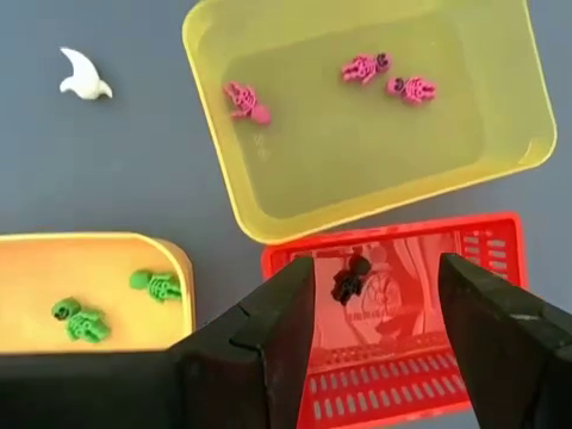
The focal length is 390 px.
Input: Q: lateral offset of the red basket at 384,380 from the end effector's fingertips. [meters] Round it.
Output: 0.02 meters to the right, more or less.
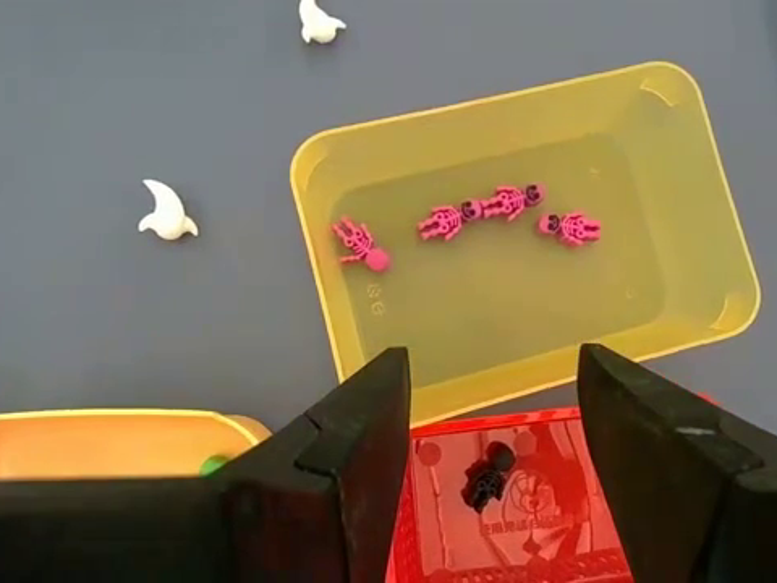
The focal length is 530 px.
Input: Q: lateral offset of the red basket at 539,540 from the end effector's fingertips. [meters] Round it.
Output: 0.04 meters to the right, more or less.
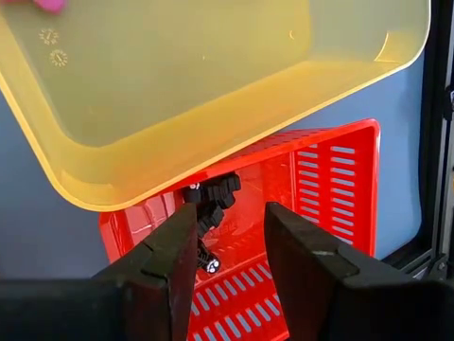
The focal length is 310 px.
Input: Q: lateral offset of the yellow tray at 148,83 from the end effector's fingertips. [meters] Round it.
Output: 0.04 meters to the left, more or less.
